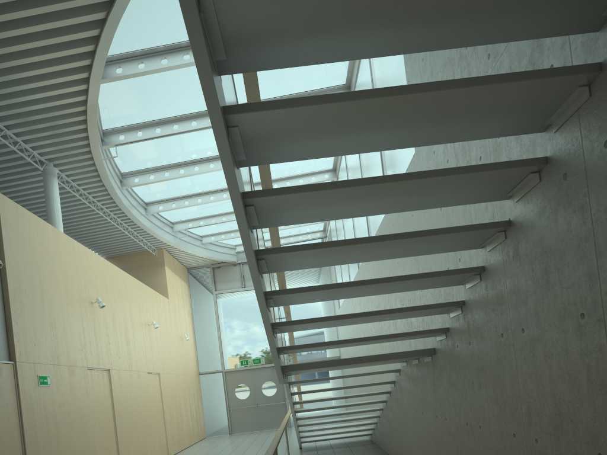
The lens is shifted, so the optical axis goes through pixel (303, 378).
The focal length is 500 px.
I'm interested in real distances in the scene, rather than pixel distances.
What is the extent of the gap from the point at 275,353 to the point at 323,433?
244 inches

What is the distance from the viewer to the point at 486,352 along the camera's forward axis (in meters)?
3.59

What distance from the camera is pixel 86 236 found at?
11.8 meters

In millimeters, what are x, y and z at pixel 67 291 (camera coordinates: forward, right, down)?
(7628, -3569, -1309)

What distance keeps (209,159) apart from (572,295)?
908 cm

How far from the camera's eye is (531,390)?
295 centimetres

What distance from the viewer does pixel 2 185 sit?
8.33m

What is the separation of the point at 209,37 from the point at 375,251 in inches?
65.9

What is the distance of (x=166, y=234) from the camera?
12.9 m

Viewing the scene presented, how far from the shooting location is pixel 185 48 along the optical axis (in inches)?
258

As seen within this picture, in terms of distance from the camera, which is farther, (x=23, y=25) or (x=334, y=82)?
(x=334, y=82)

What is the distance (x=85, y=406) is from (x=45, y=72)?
443 centimetres

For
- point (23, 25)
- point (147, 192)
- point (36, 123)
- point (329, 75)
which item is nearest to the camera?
point (23, 25)

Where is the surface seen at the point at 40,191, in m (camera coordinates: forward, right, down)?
(8.96, -4.67, -3.32)

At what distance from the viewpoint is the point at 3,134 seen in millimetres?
6876

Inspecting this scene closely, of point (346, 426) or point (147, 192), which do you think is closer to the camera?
point (346, 426)

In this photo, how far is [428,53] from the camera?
13.4 ft

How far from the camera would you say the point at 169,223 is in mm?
13168

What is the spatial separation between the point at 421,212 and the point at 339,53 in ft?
10.2

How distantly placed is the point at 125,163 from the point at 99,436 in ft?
16.9

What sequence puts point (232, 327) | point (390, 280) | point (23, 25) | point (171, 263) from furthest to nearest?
point (232, 327), point (171, 263), point (23, 25), point (390, 280)

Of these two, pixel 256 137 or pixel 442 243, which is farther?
pixel 442 243

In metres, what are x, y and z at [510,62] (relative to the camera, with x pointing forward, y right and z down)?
(2.74, 1.13, -1.72)
